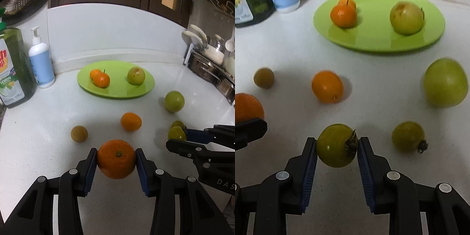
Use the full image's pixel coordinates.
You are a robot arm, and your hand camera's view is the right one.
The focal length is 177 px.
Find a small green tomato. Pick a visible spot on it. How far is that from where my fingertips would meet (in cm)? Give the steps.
Where the fingertips would meet: pixel (338, 143), depth ≈ 12.9 cm
Small green tomato: pixel (337, 145), depth ≈ 10.6 cm
Ahead = object depth − fingertip depth = 10.6 − 12.9 = -2.3 cm
Right of the fingertips ≈ -0.1 cm
Down from the fingertips ≈ -0.5 cm
Straight-line distance = √(ahead² + right² + down²) = √((-2.3)² + (-0.1)² + (-0.5)²) = 2.4 cm
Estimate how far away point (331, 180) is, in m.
0.14
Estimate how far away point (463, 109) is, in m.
0.16
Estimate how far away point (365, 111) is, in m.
0.18
